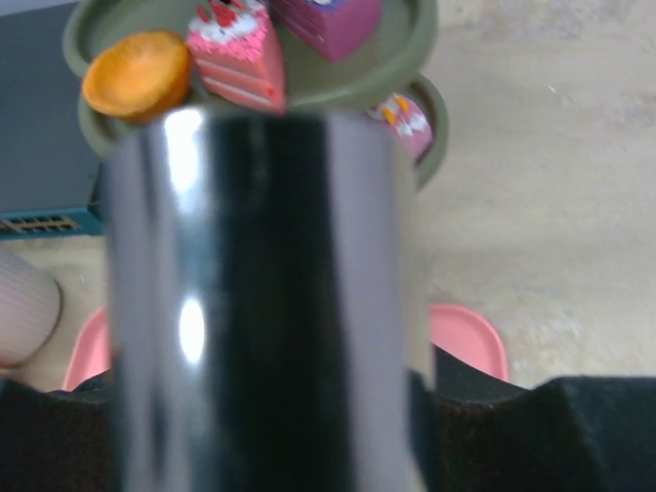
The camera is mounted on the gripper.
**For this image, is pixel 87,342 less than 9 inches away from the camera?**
no

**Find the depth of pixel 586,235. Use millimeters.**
Approximately 323 millimeters.

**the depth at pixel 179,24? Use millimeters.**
Maybe 297 millimeters.

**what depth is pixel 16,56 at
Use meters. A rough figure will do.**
About 0.46 meters.

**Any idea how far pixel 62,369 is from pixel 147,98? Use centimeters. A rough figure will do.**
Around 23 centimeters, point to point.

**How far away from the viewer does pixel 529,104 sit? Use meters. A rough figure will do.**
About 0.38 meters from the camera.

